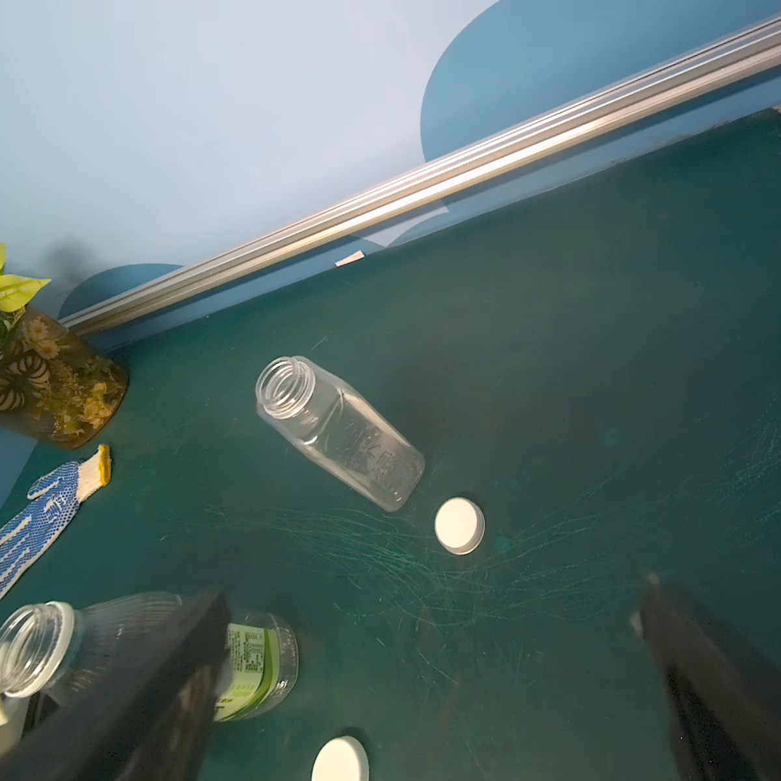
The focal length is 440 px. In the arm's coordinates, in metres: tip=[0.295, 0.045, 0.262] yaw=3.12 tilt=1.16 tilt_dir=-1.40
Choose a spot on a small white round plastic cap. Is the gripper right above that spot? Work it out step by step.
Small white round plastic cap: pixel (342, 757)
Spot straight below the gripper: (598, 696)
Gap right in the picture ~ -0.182 m
Gap up in the picture ~ -0.031 m
Picture right, in the arm's axes = (cos(yaw), sin(yaw)) = (cos(3.12), sin(3.12)) = (-1.000, 0.022)
Picture up, in the arm's axes = (-sin(yaw), cos(yaw)) = (-0.022, -1.000)
Move = gap right * picture right + gap up * picture up = -0.182 * (-1.000, 0.022) + (-0.031) * (-0.022, -1.000) = (0.183, 0.027) m
New position = tip + move = (0.295, 0.045) + (0.183, 0.027) = (0.478, 0.072) m
Length of the move = sqrt(0.183**2 + 0.027**2) = 0.185 m
Lined up (within 0.02 m)? 0.185 >= 0.02, so no
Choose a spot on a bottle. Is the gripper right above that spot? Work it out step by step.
Bottle: pixel (312, 406)
Spot straight below the gripper: (598, 696)
Gap right in the picture ~ -0.139 m
Gap up in the picture ~ 0.149 m
Picture right, in the arm's axes = (cos(yaw), sin(yaw)) = (cos(3.12), sin(3.12)) = (-1.000, 0.022)
Picture up, in the arm's axes = (-sin(yaw), cos(yaw)) = (-0.022, -1.000)
Move = gap right * picture right + gap up * picture up = -0.139 * (-1.000, 0.022) + 0.149 * (-0.022, -1.000) = (0.136, -0.152) m
New position = tip + move = (0.295, 0.045) + (0.136, -0.152) = (0.431, -0.107) m
Length of the move = sqrt(0.136**2 + (-0.152)**2) = 0.204 m
Lined up (within 0.02 m)? 0.204 >= 0.02, so no
